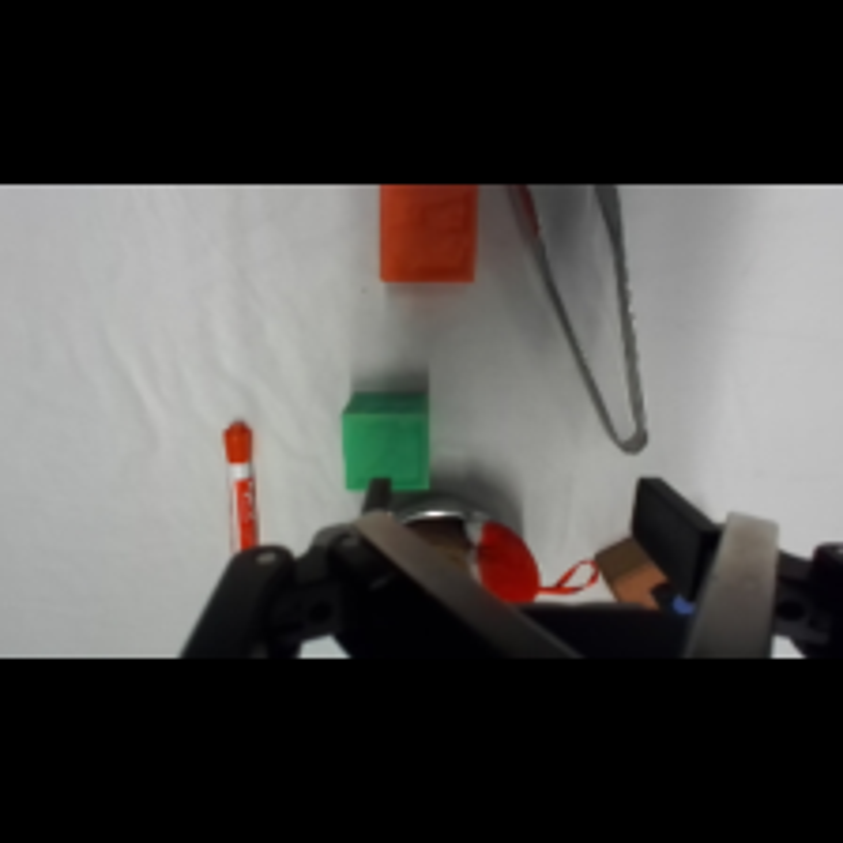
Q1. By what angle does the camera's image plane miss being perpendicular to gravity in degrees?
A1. 16°

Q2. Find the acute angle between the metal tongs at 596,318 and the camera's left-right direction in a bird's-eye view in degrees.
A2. 67°

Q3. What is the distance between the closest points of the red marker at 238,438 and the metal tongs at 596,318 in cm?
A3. 23.7 centimetres

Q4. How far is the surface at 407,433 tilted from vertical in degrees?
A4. 89°

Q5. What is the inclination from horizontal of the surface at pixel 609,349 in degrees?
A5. 0°

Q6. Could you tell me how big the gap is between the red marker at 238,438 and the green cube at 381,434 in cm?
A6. 8.2 centimetres

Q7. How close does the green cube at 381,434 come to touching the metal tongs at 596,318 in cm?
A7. 10.6 centimetres

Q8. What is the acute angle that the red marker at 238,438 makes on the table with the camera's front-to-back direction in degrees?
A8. 1°

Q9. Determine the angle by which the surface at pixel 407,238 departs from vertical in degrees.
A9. 88°

